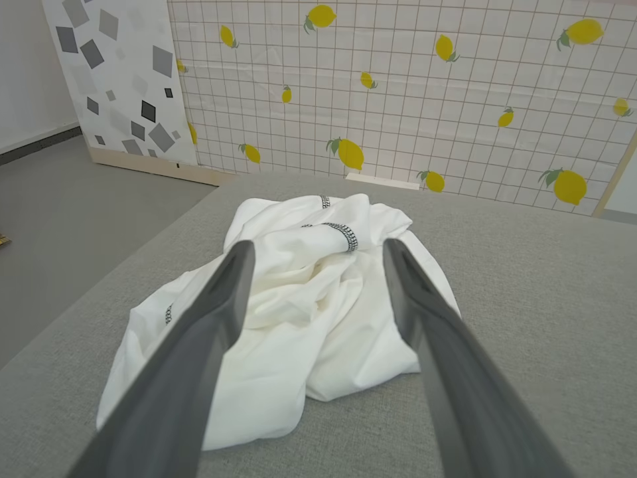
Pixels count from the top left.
point x=607, y=154 distance from viewpoint ... 769 millimetres.
distance camera to point x=570, y=290 ... 300 millimetres.
distant one of point x=271, y=59, point x=467, y=263 ... Point x=271, y=59.
measured depth of point x=209, y=155 ... 1113 millimetres.
depth reading for point x=249, y=113 ... 983 millimetres.
point x=117, y=54 z-depth ... 997 millimetres.
